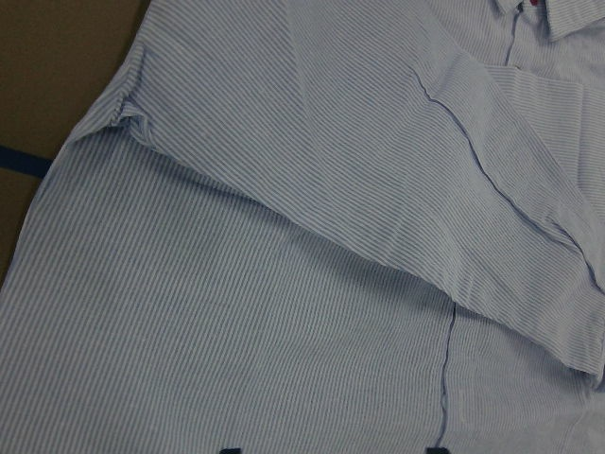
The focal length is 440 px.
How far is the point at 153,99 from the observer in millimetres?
227

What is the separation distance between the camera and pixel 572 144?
0.368 metres

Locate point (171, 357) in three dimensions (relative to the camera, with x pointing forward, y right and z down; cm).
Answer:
(23.2, -6.9, 6.8)

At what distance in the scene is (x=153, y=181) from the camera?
234mm

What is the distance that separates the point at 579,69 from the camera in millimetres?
380

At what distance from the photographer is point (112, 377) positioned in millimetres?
220

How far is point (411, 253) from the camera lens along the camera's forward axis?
27.5 cm

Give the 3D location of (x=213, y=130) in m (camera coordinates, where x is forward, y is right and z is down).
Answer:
(0.235, -0.048, -0.053)

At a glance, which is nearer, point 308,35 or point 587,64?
point 308,35

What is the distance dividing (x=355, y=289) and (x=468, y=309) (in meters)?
0.094

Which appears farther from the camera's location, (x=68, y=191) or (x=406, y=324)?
(x=406, y=324)

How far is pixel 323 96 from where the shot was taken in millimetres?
273

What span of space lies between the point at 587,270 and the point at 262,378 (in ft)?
0.930

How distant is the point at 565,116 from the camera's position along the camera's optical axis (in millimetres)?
367

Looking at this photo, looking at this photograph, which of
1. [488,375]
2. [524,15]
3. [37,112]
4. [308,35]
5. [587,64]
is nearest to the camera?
[37,112]

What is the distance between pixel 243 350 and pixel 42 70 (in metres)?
0.177

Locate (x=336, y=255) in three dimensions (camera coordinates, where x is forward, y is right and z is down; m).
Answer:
(0.276, 0.021, 0.016)

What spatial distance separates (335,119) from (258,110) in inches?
2.01

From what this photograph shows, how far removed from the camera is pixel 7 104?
20.9 cm

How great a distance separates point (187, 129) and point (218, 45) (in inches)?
2.21

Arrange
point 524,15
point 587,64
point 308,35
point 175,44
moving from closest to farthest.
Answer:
point 175,44, point 308,35, point 524,15, point 587,64
